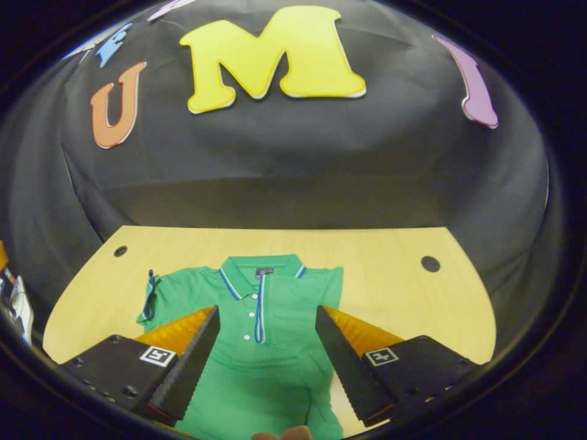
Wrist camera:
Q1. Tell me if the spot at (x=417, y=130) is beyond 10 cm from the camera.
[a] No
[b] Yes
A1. [b] Yes

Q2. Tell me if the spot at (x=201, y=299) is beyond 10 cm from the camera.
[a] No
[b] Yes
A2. [b] Yes

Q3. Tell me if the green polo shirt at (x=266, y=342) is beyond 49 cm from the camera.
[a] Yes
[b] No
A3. [b] No

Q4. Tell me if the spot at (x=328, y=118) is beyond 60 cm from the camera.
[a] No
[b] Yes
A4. [a] No

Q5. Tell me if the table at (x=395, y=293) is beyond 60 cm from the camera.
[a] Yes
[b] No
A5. [b] No

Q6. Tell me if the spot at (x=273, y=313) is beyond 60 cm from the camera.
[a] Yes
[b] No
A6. [b] No

